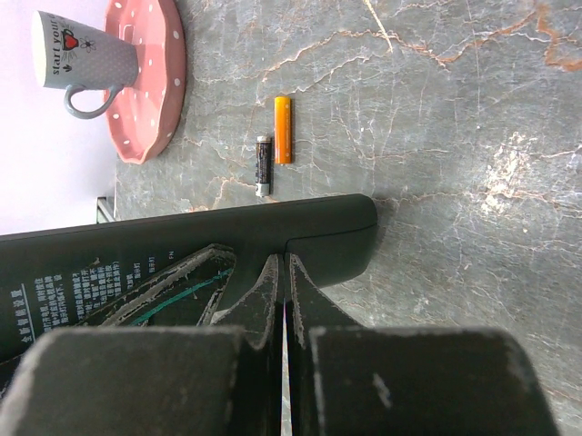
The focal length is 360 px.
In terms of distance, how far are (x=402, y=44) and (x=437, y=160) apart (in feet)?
0.20

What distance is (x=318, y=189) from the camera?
22.2 cm

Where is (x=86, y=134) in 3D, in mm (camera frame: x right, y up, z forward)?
(-298, 123, 519)

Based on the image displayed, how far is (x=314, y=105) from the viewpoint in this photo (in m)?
0.22

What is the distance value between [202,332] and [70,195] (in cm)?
61.2

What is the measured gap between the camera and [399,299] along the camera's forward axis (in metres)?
0.19

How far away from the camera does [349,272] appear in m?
0.19

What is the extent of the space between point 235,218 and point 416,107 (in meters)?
0.10

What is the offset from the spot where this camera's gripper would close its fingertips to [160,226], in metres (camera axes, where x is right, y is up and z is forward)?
(-0.047, 0.015, -0.014)

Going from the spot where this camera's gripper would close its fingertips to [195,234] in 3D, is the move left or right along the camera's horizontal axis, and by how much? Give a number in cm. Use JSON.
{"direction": "left", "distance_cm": 3.5}

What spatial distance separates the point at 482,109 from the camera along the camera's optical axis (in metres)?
0.15

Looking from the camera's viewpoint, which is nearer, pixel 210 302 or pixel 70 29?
pixel 210 302

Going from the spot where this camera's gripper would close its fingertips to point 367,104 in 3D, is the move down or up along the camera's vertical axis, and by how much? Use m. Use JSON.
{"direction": "up", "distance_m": 0.079}

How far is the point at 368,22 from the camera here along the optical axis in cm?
18.4

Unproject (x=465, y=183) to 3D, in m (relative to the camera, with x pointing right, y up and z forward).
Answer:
(0.078, 0.015, 0.156)

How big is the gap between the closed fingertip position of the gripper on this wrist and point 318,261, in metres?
0.03

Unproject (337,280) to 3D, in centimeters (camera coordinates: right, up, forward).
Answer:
(2.5, -3.2, 18.5)

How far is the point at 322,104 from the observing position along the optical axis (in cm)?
21.3

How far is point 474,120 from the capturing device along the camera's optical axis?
15.1 cm

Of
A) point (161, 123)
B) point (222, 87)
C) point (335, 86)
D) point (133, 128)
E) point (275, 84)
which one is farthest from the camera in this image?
point (133, 128)

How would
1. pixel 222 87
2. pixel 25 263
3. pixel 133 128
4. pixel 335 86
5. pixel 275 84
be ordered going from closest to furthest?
1. pixel 25 263
2. pixel 335 86
3. pixel 275 84
4. pixel 222 87
5. pixel 133 128

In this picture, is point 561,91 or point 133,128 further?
point 133,128

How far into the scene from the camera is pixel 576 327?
0.13 metres

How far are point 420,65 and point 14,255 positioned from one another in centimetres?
17.9

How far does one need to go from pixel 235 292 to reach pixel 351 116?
11.6 cm

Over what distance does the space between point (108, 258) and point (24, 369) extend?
0.327ft

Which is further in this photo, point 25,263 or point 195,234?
point 195,234
